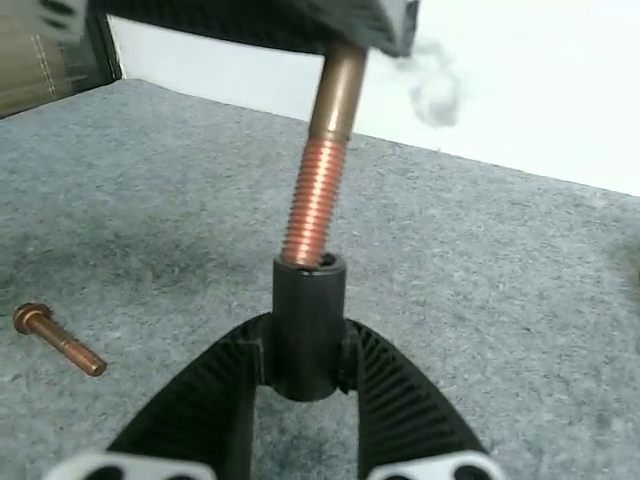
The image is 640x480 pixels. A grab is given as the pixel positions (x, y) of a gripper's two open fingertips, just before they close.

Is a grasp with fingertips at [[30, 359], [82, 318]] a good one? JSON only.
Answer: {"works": true}

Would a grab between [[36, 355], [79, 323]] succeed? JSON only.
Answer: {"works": true}

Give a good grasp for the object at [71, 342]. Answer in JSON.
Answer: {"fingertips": [[34, 362], [85, 323]]}

